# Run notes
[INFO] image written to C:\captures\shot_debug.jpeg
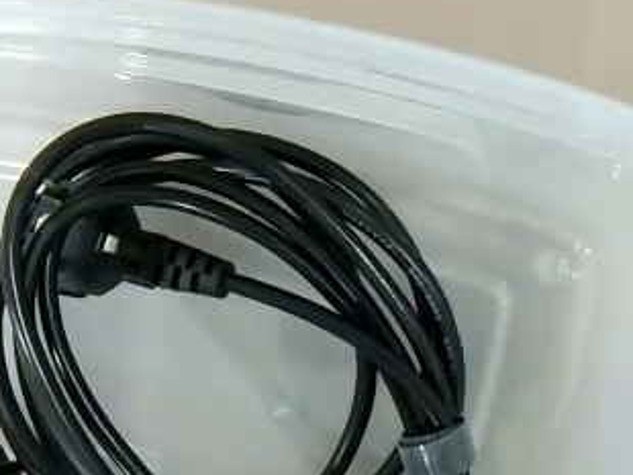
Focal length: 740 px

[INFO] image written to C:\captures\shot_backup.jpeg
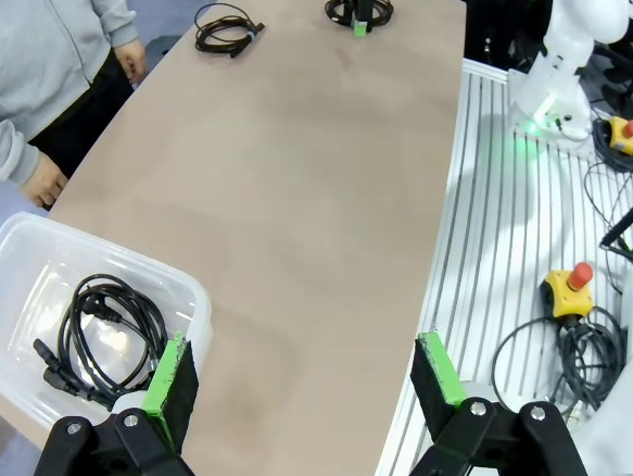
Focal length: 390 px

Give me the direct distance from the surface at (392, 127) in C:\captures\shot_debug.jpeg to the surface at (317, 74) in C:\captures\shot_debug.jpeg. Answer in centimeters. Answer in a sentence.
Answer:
From the surface at (392, 127) in C:\captures\shot_debug.jpeg to the surface at (317, 74) in C:\captures\shot_debug.jpeg it is 10.1 cm.
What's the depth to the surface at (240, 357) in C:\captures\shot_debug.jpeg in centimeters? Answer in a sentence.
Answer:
The surface at (240, 357) in C:\captures\shot_debug.jpeg sits 25.0 cm from the camera.
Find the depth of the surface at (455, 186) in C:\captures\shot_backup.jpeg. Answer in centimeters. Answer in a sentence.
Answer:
The surface at (455, 186) in C:\captures\shot_backup.jpeg lies at roughly 74.4 cm from the camera.
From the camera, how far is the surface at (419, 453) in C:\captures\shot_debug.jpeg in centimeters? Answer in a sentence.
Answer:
The image puts the surface at (419, 453) in C:\captures\shot_debug.jpeg at a depth of 20.1 cm.
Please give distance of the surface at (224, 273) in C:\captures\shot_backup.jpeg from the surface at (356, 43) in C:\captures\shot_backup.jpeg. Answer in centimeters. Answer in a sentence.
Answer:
The straight-line distance between the surface at (224, 273) in C:\captures\shot_backup.jpeg and the surface at (356, 43) in C:\captures\shot_backup.jpeg is 53.2 cm.
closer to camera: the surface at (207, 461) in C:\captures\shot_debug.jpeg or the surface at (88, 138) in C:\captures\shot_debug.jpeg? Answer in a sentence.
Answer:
Of the two, the surface at (207, 461) in C:\captures\shot_debug.jpeg and the surface at (88, 138) in C:\captures\shot_debug.jpeg, the one nearest the camera is the surface at (88, 138) in C:\captures\shot_debug.jpeg.
